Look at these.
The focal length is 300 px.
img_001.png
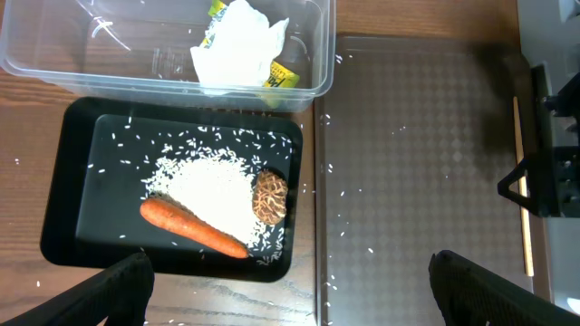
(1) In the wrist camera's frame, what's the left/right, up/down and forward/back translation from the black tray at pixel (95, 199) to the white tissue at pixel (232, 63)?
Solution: 17.0 cm right, 16.0 cm up and 1.3 cm back
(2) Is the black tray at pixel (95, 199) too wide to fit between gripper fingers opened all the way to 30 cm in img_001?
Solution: No
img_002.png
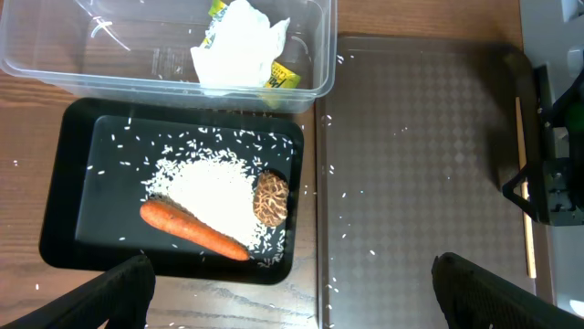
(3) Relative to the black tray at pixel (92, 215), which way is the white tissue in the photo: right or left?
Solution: Right
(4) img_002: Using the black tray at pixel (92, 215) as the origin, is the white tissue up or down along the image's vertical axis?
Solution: Up
